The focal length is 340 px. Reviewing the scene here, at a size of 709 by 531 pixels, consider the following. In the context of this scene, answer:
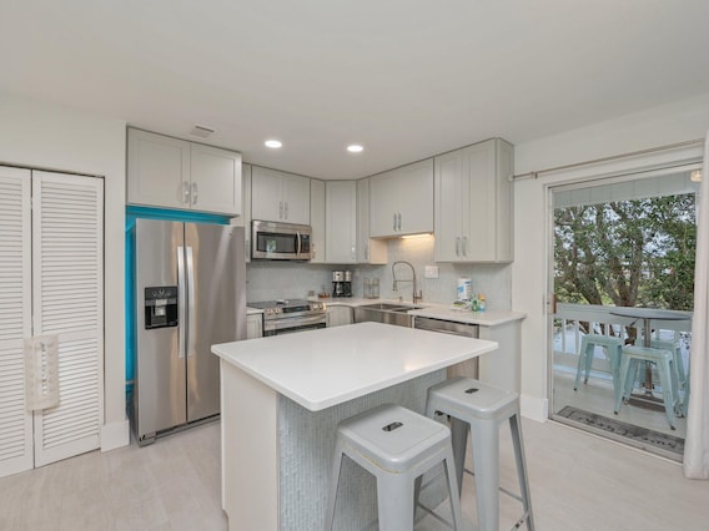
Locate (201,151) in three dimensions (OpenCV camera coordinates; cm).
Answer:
(-138, -103, 297)

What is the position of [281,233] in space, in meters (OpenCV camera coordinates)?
(-0.84, -0.36, 3.80)

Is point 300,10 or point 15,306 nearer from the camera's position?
point 300,10

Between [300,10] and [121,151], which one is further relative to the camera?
[121,151]

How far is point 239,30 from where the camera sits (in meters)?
1.60

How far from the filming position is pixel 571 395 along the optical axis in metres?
3.23

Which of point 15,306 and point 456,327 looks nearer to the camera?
point 15,306

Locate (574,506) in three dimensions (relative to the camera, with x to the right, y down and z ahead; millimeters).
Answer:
(1221, 1344, 1914)

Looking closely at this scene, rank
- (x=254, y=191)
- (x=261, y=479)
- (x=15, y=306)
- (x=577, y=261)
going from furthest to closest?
1. (x=254, y=191)
2. (x=577, y=261)
3. (x=15, y=306)
4. (x=261, y=479)

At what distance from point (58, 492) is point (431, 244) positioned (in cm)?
371

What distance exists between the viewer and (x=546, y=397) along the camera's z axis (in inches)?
119

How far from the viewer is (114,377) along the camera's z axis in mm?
2447

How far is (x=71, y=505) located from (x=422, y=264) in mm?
3537

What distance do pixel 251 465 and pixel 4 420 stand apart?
6.21 ft

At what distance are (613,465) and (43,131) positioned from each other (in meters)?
4.46

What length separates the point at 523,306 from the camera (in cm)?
315

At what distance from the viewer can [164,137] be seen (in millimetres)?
2767

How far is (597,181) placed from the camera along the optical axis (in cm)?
279

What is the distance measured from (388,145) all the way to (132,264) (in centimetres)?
243

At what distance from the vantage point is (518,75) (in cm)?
203

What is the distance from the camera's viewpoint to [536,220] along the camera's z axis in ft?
10.1

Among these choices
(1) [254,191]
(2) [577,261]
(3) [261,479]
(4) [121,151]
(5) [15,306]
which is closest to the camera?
(3) [261,479]

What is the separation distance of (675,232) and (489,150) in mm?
1459
